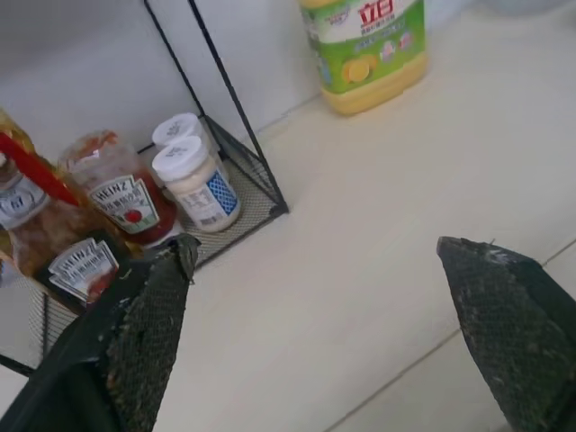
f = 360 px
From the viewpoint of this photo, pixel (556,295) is 2.6 inches away.
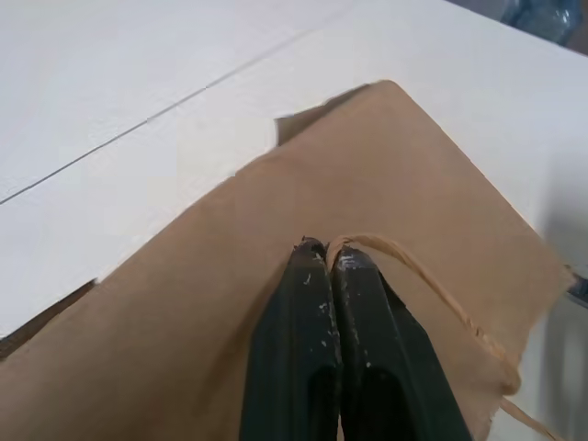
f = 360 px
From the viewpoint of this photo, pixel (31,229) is 8.6 inches away.
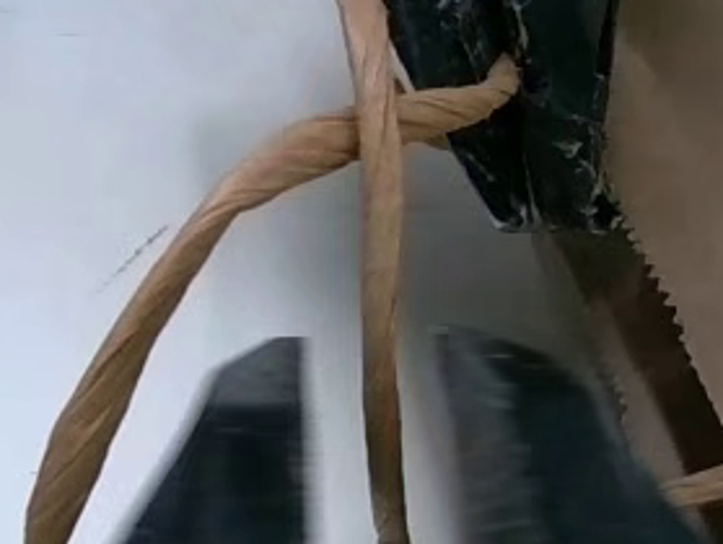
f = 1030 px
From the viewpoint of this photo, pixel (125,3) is 10.4 inches away.
